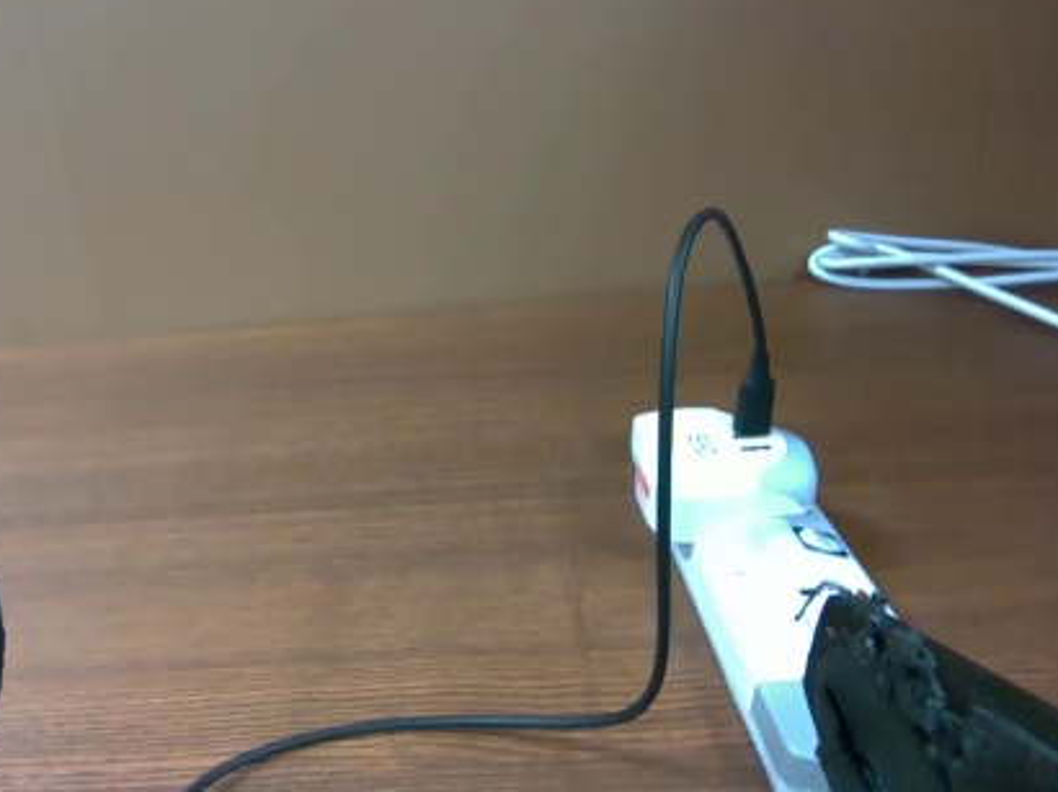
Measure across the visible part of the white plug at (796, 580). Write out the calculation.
Physical size ≈ 6.6 cm
Edges: (703, 619), (853, 557)
Apparent size = √((853 - 703)² + (619 - 557)²) = 162 px
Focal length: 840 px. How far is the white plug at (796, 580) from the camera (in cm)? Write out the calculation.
Depth = focal length × physical size / apparent size = 840 × 6.6 / 162 = 34.2 cm
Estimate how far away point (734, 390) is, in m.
0.497
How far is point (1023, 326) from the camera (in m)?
0.536
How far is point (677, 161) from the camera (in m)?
0.598
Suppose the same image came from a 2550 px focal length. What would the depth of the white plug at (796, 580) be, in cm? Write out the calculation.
Depth = focal length × physical size / apparent size = 2550 × 6.6 / 162 = 103.9 cm
